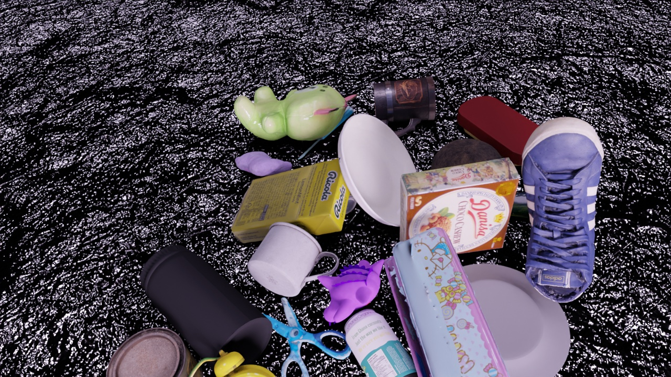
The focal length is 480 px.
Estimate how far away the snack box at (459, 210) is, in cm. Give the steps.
Edges: (400, 204), (513, 204)
Physical size parallel to the image plane ≈ 15.3 cm
Apparent size = 513 - 400 = 113 px
Distance from the camera = focal length · physical size / apparent size = 480 · 15.3 / 113 = 65.0 cm
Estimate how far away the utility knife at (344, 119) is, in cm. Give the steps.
Edges: (351, 106), (300, 159)
Physical size parallel to the image plane ≈ 13.8 cm
Apparent size = √((351 - 300)² + (159 - 106)²) = 74 px
Distance from the camera = focal length · physical size / apparent size = 480 · 13.8 / 74 = 89.5 cm
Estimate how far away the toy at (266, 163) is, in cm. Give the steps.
Edges: (235, 159), (292, 167)
Physical size parallel to the image plane ≈ 9.8 cm
Apparent size = √((292 - 235)² + (167 - 159)²) = 58 px
Distance from the camera = focal length · physical size / apparent size = 480 · 9.8 / 58 = 81.1 cm
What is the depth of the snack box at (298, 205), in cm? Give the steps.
Edges: (234, 218), (350, 193)
Physical size parallel to the image plane ≈ 18.1 cm
Apparent size = √((350 - 234)² + (218 - 193)²) = 119 px
Distance from the camera = focal length · physical size / apparent size = 480 · 18.1 / 119 = 73.0 cm
